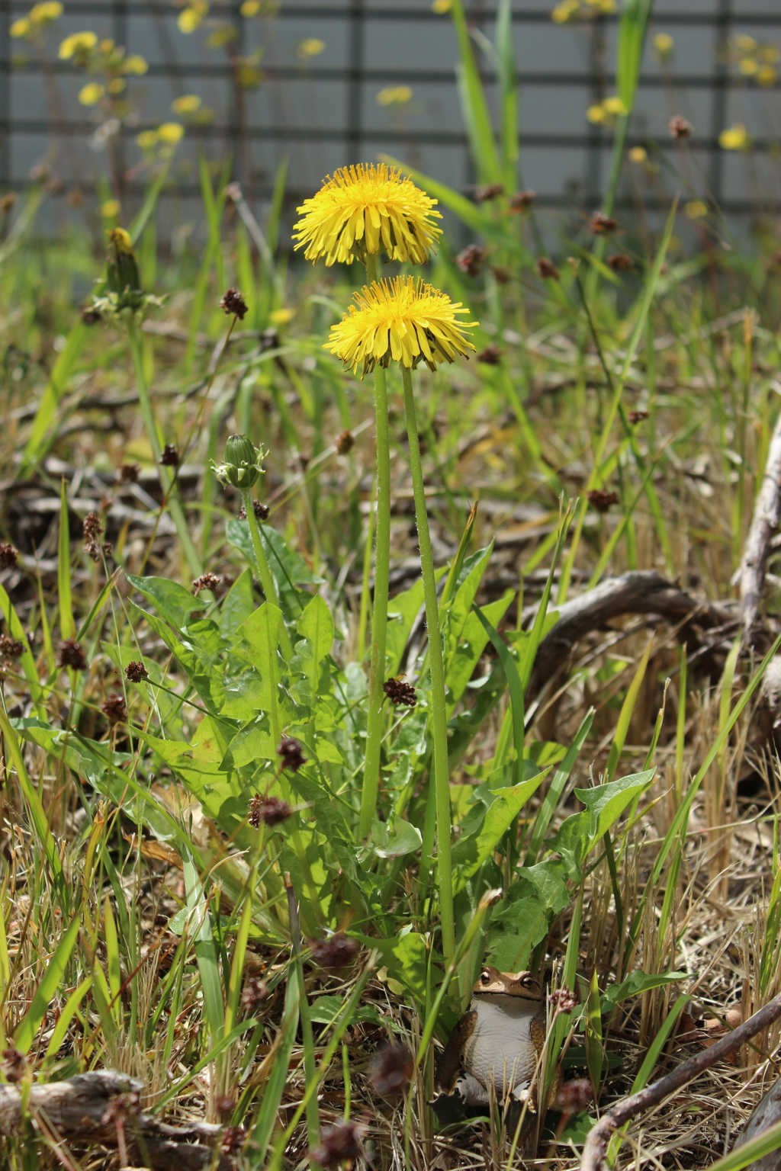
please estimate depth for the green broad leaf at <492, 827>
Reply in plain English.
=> In camera coordinates, the green broad leaf at <492, 827> has a depth of 365 millimetres.
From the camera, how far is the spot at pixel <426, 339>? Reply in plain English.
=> The range from the camera to the spot at pixel <426, 339> is 321 millimetres.
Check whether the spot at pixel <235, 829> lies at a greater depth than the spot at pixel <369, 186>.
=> Yes.
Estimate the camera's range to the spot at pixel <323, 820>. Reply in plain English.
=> The spot at pixel <323, 820> sits 372 millimetres from the camera.
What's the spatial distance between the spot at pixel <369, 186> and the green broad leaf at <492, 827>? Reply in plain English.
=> Measured point to point, the spot at pixel <369, 186> and the green broad leaf at <492, 827> are 173 millimetres apart.
